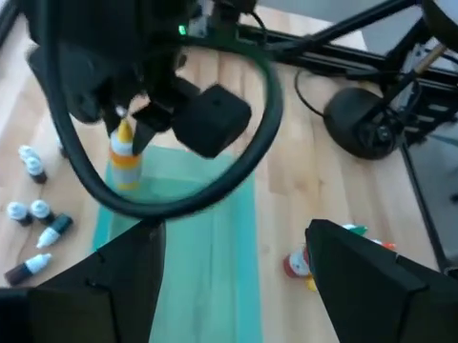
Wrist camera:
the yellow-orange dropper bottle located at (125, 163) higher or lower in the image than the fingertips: higher
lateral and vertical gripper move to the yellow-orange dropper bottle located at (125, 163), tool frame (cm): left by 10, down by 4
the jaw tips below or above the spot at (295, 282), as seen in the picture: above
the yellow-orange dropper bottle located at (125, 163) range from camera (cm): 31
